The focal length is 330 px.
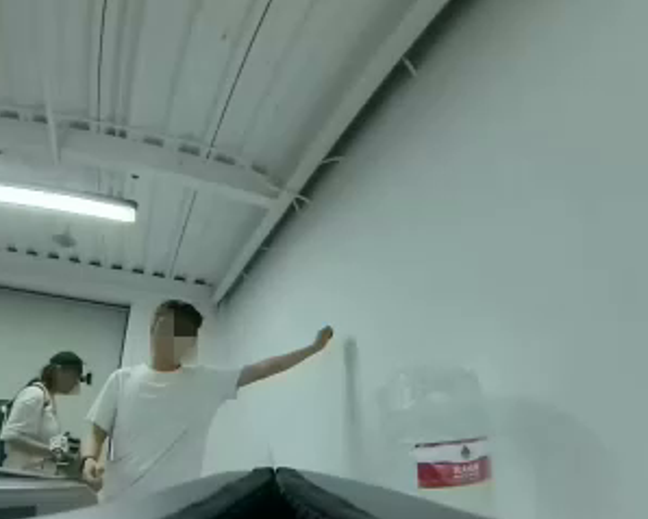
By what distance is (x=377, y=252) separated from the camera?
147.1 cm

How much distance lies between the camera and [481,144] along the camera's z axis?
1.09 metres

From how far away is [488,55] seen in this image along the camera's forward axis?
1125mm

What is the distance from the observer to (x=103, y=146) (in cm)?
170.8

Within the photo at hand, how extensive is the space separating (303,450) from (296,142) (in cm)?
182.5

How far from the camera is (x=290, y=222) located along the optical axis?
2484 mm

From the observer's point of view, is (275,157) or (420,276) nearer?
(420,276)

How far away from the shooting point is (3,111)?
54.91 inches

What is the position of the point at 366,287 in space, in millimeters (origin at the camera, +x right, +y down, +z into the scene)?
(193, 126, 1480)

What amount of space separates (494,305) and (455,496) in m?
0.54

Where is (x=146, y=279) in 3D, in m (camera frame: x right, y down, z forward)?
(-1.925, 0.178, 3.260)

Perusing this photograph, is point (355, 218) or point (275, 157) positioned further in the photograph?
point (275, 157)

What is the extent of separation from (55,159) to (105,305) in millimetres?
2025

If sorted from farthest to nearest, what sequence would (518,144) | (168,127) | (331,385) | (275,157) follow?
(275,157)
(168,127)
(331,385)
(518,144)

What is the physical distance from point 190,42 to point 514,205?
5.146 ft

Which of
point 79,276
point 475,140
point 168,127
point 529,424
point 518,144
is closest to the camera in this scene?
point 529,424

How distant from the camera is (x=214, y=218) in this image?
8.486 feet

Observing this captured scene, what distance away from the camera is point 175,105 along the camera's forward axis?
5.558ft

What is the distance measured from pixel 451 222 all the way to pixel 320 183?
117.8 centimetres

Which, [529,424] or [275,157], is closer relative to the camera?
[529,424]

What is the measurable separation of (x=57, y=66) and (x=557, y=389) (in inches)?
96.37

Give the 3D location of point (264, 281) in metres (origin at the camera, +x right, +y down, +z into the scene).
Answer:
(-0.490, 0.175, 2.657)

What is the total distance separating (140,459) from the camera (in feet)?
2.96
